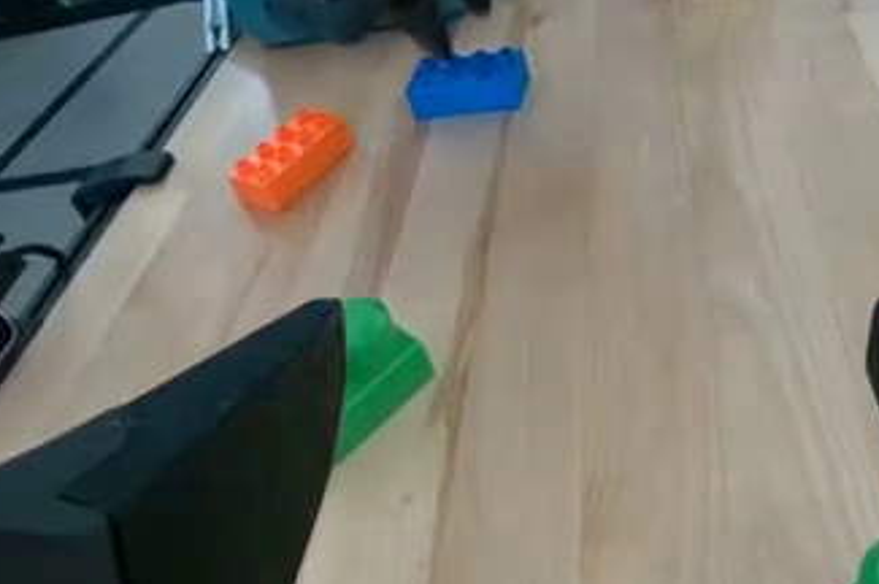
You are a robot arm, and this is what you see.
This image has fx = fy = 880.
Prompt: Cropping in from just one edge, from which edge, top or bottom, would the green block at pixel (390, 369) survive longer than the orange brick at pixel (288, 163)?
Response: top

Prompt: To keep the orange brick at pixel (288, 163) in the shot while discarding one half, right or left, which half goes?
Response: right

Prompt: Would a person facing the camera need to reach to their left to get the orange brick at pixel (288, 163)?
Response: no

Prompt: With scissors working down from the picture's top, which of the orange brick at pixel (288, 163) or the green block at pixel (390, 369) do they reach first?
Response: the orange brick

